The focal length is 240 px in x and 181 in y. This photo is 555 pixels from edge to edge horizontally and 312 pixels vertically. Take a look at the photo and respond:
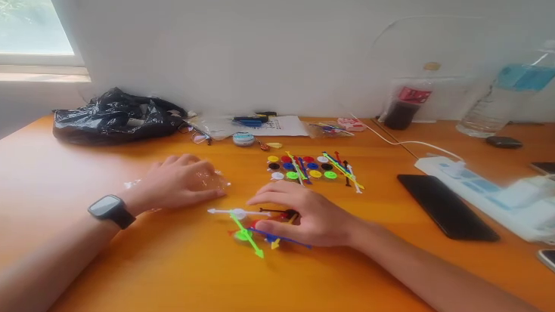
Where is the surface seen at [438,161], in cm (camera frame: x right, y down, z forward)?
(33.9, 0.8, 58.7)

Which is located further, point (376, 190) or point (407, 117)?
point (407, 117)

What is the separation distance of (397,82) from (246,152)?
502 millimetres

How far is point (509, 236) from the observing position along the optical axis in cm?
45.8

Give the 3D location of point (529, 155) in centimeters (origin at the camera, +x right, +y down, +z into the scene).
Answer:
(58.5, -1.2, 67.5)

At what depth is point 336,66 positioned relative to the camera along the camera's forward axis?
2.080 feet

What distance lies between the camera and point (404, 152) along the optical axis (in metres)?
0.64

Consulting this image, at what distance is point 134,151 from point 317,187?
1.363 ft

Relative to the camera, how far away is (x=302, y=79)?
0.65 meters

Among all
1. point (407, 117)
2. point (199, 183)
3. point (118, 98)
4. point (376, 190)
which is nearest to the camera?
point (199, 183)

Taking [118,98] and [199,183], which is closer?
[199,183]

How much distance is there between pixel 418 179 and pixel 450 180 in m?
0.05

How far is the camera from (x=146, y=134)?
1.737ft

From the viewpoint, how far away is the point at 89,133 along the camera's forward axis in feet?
1.62

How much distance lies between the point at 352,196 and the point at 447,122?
0.56 meters

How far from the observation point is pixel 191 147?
21.88 inches

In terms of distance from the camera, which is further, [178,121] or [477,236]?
[178,121]

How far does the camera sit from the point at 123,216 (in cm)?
32.0

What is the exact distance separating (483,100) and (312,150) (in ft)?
1.72

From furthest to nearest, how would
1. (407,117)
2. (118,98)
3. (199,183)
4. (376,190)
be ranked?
(407,117) → (118,98) → (376,190) → (199,183)

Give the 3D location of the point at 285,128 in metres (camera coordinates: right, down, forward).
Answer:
(0.019, -0.101, 0.664)

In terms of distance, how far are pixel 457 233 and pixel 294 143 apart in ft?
1.12

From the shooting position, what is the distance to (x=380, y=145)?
657 mm
